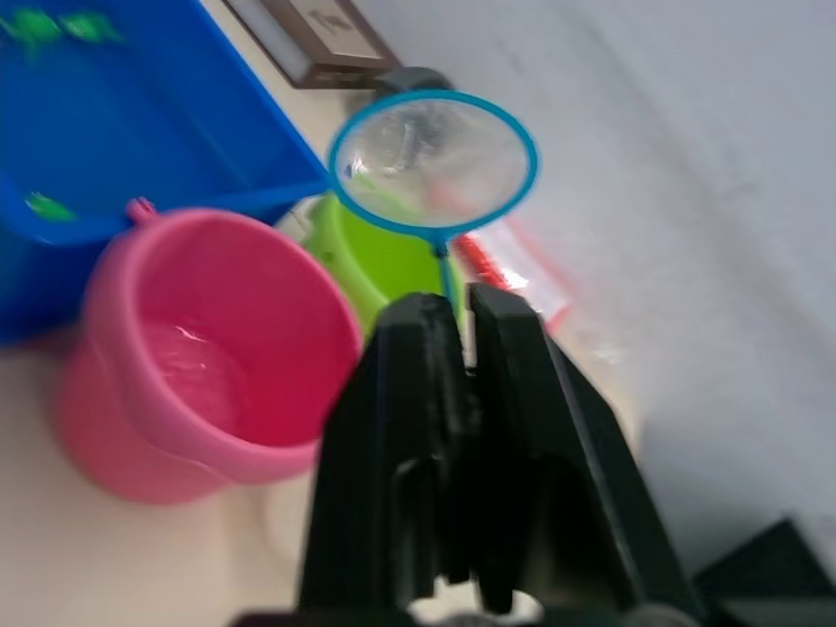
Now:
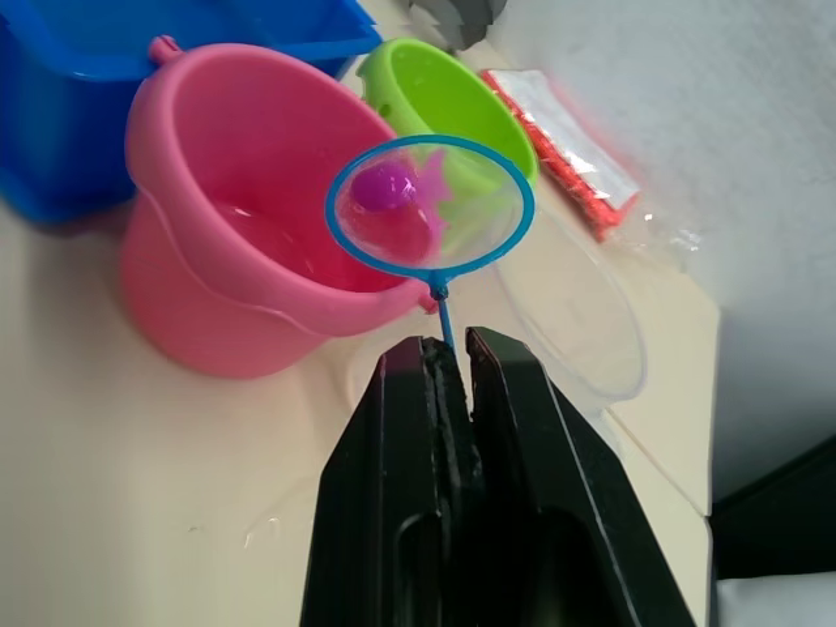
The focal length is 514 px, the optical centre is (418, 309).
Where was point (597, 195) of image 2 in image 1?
hidden
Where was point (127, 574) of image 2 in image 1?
out of view
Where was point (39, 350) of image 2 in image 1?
out of view
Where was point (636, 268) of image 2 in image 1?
hidden
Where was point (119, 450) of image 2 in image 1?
out of view
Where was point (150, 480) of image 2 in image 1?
out of view
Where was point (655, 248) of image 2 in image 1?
hidden
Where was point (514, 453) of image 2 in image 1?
on the gripper
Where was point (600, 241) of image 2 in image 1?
hidden
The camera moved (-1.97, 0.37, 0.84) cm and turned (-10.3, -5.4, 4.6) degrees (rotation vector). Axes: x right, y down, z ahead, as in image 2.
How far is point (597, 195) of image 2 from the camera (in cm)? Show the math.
Match in image 1: hidden, so can't triangulate
Depth by eye ≈ 53.0 cm
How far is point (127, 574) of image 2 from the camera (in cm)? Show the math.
Match in image 1: out of view, so can't triangulate
Depth by eye ≈ 17.0 cm
